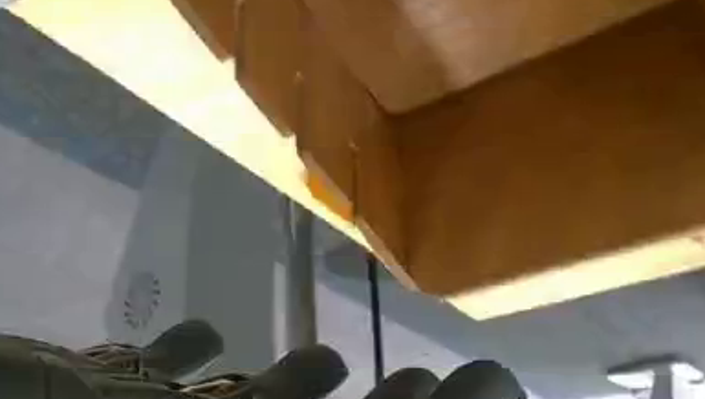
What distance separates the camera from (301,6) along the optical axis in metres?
0.22

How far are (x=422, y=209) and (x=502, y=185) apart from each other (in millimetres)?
24

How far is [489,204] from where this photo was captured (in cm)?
21.3

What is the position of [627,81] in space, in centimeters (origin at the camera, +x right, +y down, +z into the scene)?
(6.8, -3.0, 20.5)

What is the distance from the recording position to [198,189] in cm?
123.3

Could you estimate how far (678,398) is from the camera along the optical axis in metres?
3.41

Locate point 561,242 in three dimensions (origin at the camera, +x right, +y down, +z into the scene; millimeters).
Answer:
(50, 10, 197)

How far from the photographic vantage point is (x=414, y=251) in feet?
0.72

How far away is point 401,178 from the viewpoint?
0.23 meters

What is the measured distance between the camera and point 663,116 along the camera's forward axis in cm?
19.6

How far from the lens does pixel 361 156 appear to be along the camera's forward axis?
8.61 inches

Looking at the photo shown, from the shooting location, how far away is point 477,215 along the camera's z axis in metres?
0.21

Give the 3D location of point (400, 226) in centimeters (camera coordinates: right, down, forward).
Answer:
(1.3, 0.7, 22.3)
